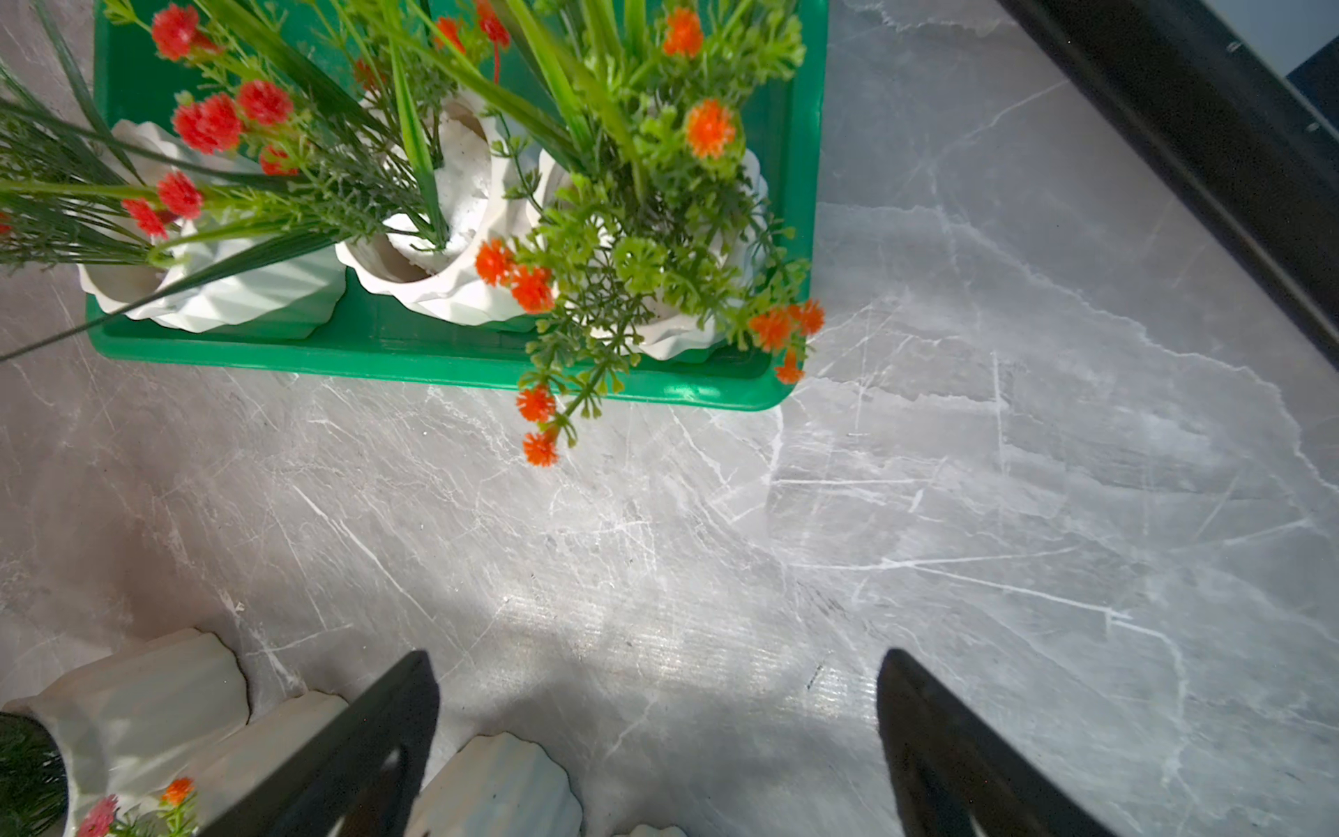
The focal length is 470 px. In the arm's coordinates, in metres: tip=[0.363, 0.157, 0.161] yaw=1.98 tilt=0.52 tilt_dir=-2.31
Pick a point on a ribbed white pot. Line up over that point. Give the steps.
Ribbed white pot: at (141, 707)
Going straight down, the gripper lands at: (724, 516)
Gap right in the picture ≈ -0.322 m
Gap up in the picture ≈ -0.108 m
Picture right, in the arm's axes = (cos(yaw), sin(yaw)) = (cos(1.98), sin(1.98)) = (-0.398, 0.917)
Picture up, in the arm's axes = (-sin(yaw), cos(yaw)) = (-0.917, -0.398)
Move = gap right × picture right + gap up × picture up = -0.322 × (-0.398, 0.917) + (-0.108) × (-0.917, -0.398) = (0.227, -0.252) m
New position = tip + move = (0.363, 0.157) + (0.227, -0.252) = (0.590, -0.095) m
Distance to move = √(0.227² + (-0.252)²) = 0.339 m
Lined up before the move (within 0.02 m)? 0.339 ≥ 0.02, so no
